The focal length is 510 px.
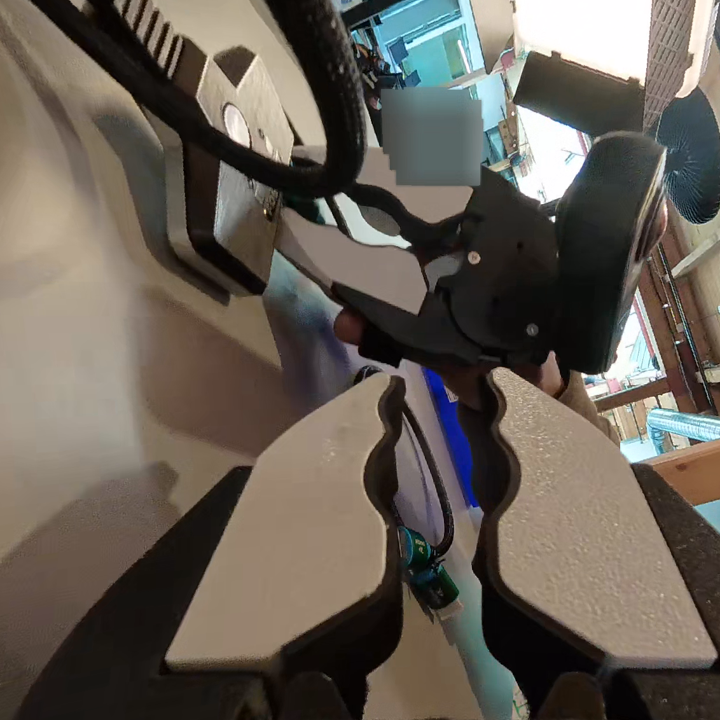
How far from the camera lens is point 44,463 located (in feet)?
0.380

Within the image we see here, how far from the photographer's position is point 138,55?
0.170 meters

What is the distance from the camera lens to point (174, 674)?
62mm

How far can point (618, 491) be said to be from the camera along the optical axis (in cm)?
7.9

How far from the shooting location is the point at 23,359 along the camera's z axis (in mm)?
122

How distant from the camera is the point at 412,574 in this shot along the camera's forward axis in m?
0.275

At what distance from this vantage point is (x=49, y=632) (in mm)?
101

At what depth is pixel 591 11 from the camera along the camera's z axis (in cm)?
62.0

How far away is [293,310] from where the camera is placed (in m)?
0.269
